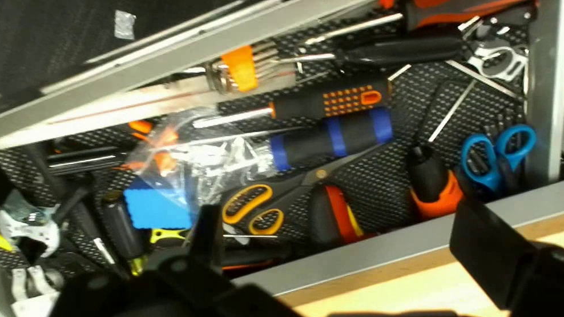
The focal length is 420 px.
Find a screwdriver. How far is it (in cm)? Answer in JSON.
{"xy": [351, 95], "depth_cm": 37.4}
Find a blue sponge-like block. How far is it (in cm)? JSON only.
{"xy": [156, 212], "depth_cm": 43.0}
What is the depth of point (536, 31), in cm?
37.0
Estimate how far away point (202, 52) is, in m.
0.314
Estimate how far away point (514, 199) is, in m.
0.416
